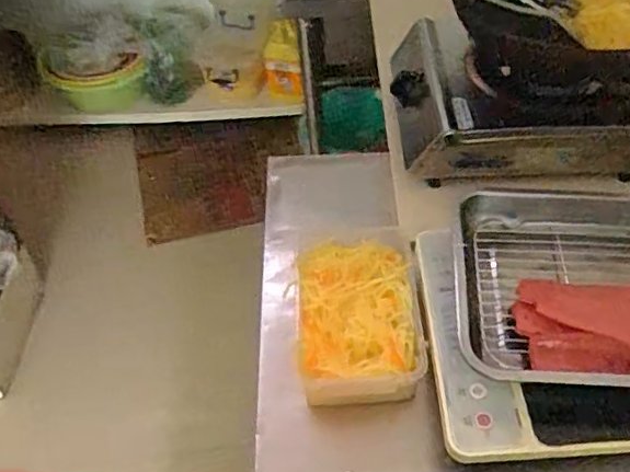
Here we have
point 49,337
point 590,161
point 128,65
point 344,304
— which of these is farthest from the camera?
point 128,65

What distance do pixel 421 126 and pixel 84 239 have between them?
1271 millimetres

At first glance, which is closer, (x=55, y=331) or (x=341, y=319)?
(x=341, y=319)

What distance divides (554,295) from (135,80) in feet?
6.406

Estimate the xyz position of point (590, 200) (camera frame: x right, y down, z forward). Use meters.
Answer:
(0.343, -0.044, 0.761)

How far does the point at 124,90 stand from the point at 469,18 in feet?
5.662

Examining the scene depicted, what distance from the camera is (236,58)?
223.2 centimetres

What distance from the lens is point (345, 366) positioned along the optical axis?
26.17 inches

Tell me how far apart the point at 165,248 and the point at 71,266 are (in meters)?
0.270

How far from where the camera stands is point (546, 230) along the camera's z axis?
2.474 feet

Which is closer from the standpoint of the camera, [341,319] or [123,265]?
[341,319]

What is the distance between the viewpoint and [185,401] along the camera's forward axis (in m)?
1.861

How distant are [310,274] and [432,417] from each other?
0.690 ft

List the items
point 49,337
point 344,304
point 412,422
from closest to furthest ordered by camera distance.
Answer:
point 412,422 < point 344,304 < point 49,337

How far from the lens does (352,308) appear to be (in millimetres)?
712

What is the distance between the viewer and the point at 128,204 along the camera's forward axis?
202.6cm

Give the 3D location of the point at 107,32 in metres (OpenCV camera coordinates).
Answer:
(-0.682, -0.677, 2.181)

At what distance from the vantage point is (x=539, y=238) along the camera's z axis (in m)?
0.743

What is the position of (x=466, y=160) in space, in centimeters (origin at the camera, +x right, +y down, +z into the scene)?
(21.1, -10.5, 86.7)

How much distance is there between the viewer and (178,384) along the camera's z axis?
73.32 inches

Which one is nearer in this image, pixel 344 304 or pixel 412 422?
pixel 412 422

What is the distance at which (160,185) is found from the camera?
2.359m

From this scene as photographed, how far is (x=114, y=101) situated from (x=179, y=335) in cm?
93.6
